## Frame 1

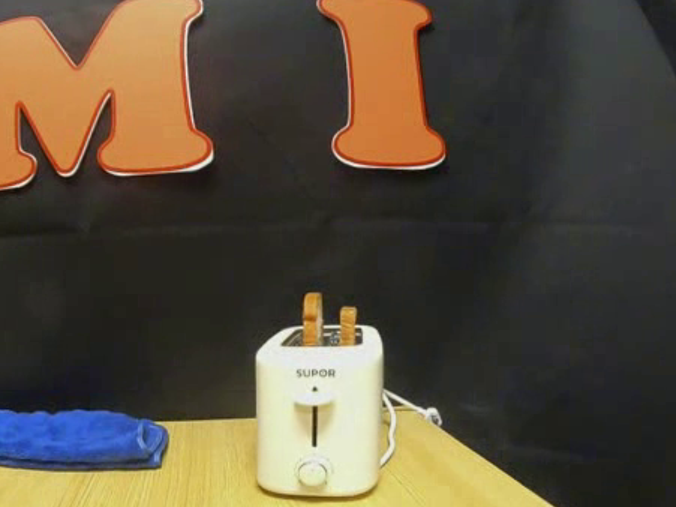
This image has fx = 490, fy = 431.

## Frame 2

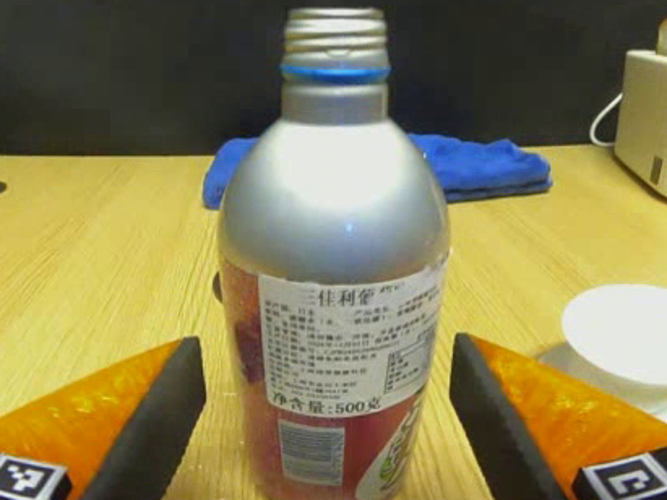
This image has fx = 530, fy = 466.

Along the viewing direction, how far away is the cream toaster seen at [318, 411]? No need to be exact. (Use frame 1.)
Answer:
It's 40 cm away.
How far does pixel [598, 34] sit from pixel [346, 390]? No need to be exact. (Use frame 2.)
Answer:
About 63 cm apart.
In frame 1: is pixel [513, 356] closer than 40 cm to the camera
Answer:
Nope.
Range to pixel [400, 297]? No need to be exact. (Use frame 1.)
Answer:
64 cm from the camera.
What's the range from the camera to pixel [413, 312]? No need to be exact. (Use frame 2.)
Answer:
13 cm.
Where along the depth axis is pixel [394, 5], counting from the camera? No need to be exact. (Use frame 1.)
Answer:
It's roughly 61 cm from the lens.
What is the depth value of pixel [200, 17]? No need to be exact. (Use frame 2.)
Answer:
It's 50 cm away.
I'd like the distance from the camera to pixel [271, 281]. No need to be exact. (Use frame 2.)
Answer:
Somewhere near 12 cm.
